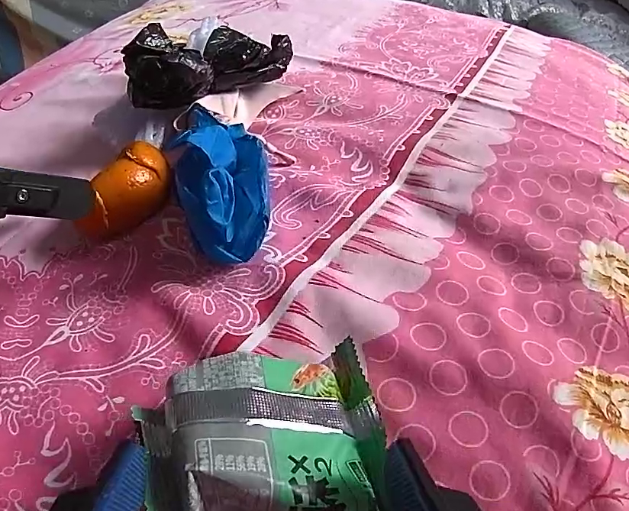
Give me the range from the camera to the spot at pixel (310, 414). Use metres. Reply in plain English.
Looking through the camera, the spot at pixel (310, 414) is about 0.128 metres away.

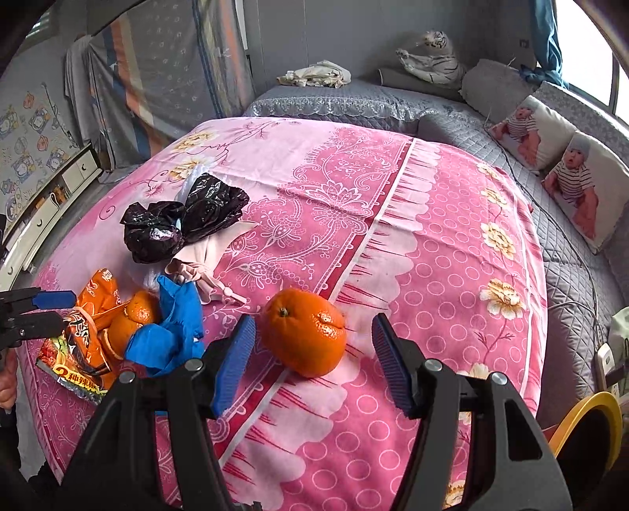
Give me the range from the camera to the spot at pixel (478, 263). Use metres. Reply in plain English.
Looking through the camera, the spot at pixel (478, 263) is about 0.187 metres away.

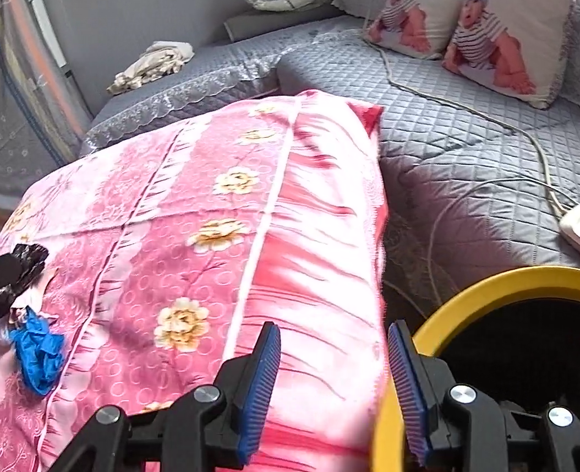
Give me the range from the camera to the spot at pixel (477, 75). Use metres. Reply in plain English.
Looking through the camera, the spot at pixel (477, 75) is about 0.724 metres away.

